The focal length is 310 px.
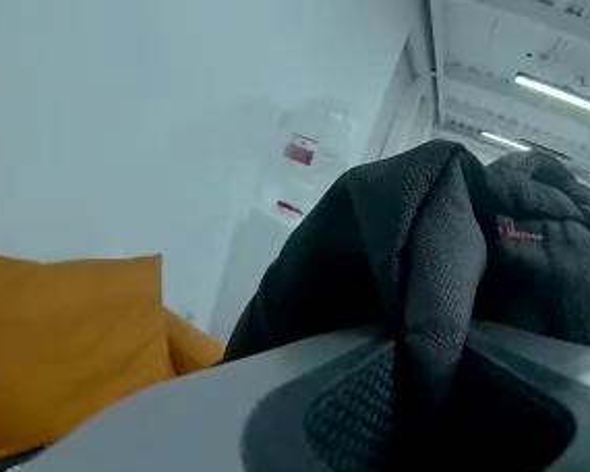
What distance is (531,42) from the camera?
2.109 metres

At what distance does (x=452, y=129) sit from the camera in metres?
4.102

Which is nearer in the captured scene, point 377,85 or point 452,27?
point 377,85

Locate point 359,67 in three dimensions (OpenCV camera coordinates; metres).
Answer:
(0.346, -1.070, 1.803)

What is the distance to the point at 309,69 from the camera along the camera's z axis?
54.67 inches

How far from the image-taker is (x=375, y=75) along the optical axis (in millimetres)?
2100

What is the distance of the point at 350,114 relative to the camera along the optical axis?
3.996ft

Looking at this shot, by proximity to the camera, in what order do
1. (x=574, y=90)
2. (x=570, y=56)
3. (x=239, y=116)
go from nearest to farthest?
(x=239, y=116), (x=570, y=56), (x=574, y=90)

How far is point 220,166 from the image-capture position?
3.953ft

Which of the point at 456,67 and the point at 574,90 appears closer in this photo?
the point at 574,90

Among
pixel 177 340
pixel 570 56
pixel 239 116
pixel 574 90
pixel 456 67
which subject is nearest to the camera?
pixel 177 340

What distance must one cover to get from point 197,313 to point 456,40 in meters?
3.732

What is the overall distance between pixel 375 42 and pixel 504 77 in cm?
240.0

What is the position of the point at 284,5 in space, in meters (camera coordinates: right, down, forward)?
(-0.106, -0.856, 1.045)

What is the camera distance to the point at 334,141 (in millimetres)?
1207

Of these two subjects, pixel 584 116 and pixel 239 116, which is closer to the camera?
pixel 239 116

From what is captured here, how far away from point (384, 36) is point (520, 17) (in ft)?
3.994

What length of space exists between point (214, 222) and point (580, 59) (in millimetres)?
3503

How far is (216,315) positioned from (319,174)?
801 millimetres

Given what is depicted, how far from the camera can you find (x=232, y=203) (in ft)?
4.448

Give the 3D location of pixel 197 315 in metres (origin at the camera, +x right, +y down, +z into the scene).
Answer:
(-0.413, 0.333, 1.419)

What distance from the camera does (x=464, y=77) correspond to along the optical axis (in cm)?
321.7

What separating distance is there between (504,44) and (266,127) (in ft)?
9.842
